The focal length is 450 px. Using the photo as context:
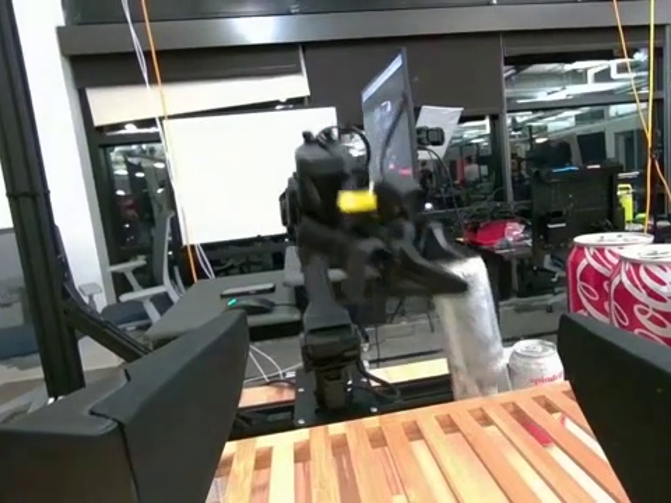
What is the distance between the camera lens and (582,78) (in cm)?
355.7

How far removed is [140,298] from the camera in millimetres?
3128

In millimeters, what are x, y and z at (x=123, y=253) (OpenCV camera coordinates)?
(-1677, 17, 3747)

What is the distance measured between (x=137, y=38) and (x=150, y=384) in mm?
4176

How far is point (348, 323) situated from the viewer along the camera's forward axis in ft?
2.175

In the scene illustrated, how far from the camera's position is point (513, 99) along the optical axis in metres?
3.569

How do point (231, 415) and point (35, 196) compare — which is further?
point (35, 196)

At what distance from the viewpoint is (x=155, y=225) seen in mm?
3569

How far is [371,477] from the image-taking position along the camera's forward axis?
28.9 centimetres

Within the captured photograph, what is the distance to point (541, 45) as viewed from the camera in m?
3.554

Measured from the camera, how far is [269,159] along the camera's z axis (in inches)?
139.51

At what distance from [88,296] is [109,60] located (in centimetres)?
183.2

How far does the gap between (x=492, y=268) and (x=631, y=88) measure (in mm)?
2231

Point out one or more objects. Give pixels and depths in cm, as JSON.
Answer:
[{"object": "whiteboard", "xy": [245, 176], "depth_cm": 355.5}]

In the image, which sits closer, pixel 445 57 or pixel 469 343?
pixel 469 343

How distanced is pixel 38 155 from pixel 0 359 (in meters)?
3.099

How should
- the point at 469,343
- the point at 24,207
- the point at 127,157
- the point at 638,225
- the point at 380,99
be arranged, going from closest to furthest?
the point at 469,343, the point at 24,207, the point at 380,99, the point at 638,225, the point at 127,157

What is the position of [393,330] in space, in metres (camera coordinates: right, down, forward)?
(0.471, 0.630, 3.600)
